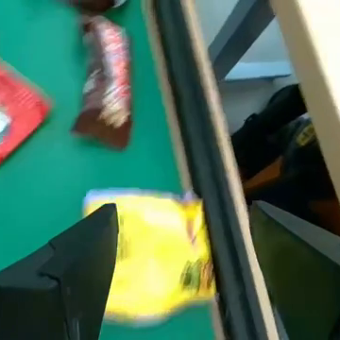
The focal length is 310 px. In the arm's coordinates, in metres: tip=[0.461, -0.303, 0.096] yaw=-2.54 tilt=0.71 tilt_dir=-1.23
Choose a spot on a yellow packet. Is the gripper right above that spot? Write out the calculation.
Yellow packet: pixel (149, 255)
Spot straight below the gripper: (142, 240)
Offset right in the image ≈ 0.004 m
Offset up in the image ≈ -0.008 m
Image right, in the arm's axes = (cos(yaw), sin(yaw)) = (cos(-2.54), sin(-2.54)) = (-0.824, -0.566)
Image up, in the arm's axes = (-sin(yaw), cos(yaw)) = (0.566, -0.824)
Move = offset right × image right + offset up × image up = 0.004 × (-0.824, -0.566) + (-0.008) × (0.566, -0.824) = (-0.008, 0.004) m
Goal = tip + move = (0.461, -0.303) + (-0.008, 0.004) = (0.453, -0.299) m
Length of the move = √((-0.008)² + 0.004²) = 0.009 m
Lined up (within 0.02 m)? 0.009 < 0.02, so yes
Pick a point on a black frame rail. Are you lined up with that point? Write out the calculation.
Black frame rail: pixel (196, 161)
Spot straight below the gripper: (142, 240)
Offset right in the image ≈ 0.037 m
Offset up in the image ≈ 0.054 m
Image right, in the arm's axes = (cos(yaw), sin(yaw)) = (cos(-2.54), sin(-2.54)) = (-0.824, -0.566)
Image up, in the arm's axes = (-sin(yaw), cos(yaw)) = (0.566, -0.824)
Move = offset right × image right + offset up × image up = 0.037 × (-0.824, -0.566) + 0.054 × (0.566, -0.824) = (0.000, -0.065) m
Goal = tip + move = (0.461, -0.303) + (0.000, -0.065) = (0.461, -0.368) m
Length of the move = √(0.000² + (-0.065)²) = 0.065 m
Lined up (within 0.02 m)? 0.065 ≥ 0.02, so no
